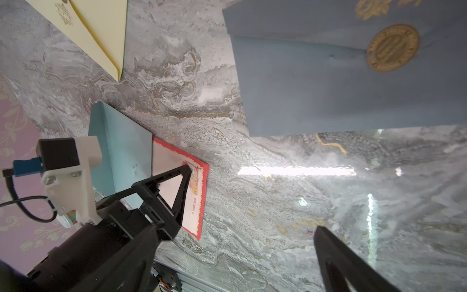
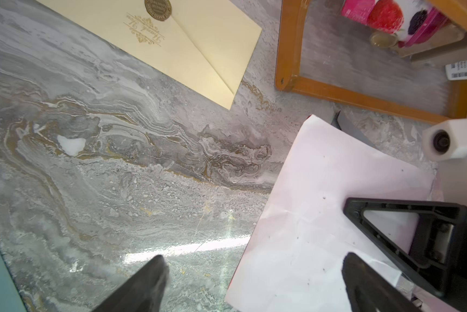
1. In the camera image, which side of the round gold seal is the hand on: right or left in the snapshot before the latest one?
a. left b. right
a. left
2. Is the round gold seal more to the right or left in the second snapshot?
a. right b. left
b. left
